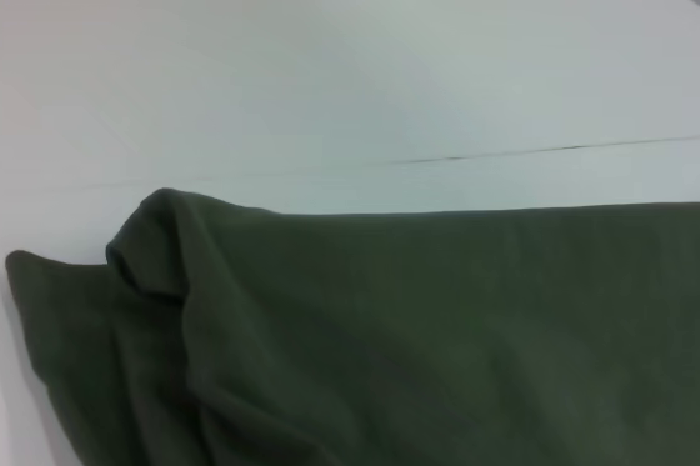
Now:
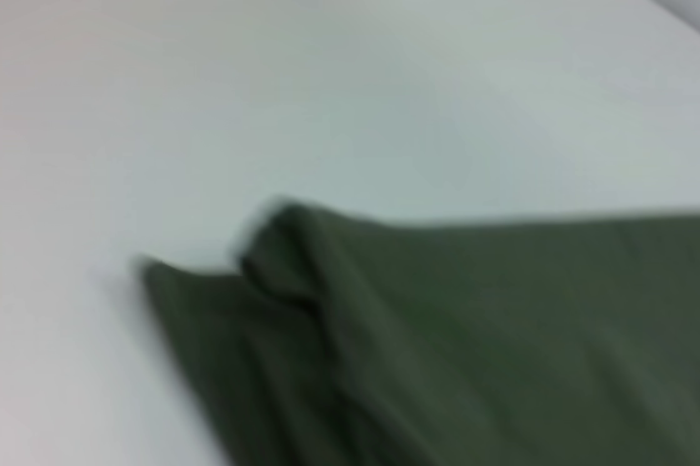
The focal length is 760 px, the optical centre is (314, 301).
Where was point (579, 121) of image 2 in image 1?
[641, 192]
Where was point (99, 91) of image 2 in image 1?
[69, 216]
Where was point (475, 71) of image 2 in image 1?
[519, 132]
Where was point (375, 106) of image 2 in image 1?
[404, 198]
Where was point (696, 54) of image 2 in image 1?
out of view
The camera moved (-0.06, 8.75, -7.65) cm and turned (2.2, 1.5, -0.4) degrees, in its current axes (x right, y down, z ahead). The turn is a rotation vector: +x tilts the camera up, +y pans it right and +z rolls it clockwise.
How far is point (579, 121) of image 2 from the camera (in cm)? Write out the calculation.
Same point in image 1: (641, 192)
Lens distortion: small
Corrected for the turn = (641, 192) rotated by (-2.2, -1.5, 0.4) degrees = (617, 225)
Disparity in y = 225 − 121 = 104 px
Pixels from centre = 225 − 301 = -76 px
Depth = (focal length × move down − pixels from centre × move ahead) ÷ disparity = (760 × 8.75 − (-76) × (-7.65)) ÷ 104 = (6650 − 581.4) ÷ 104 = 6068.6 ÷ 104 = 58.4 cm
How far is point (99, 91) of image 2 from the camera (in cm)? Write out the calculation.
Same point in image 1: (69, 216)
Lens distortion: small
Corrected for the turn = (69, 216) rotated by (-2.2, -1.5, 0.4) degrees = (48, 243)
Disparity in y = 243 − 91 = 152 px
Pixels from centre = 243 − 301 = -58 px
Depth = (focal length × move down − pixels from centre × move ahead) ÷ disparity = (760 × 8.75 − (-58) × (-7.65)) ÷ 152 = (6650 − 443.7) ÷ 152 = 6206.3 ÷ 152 = 40.8 cm
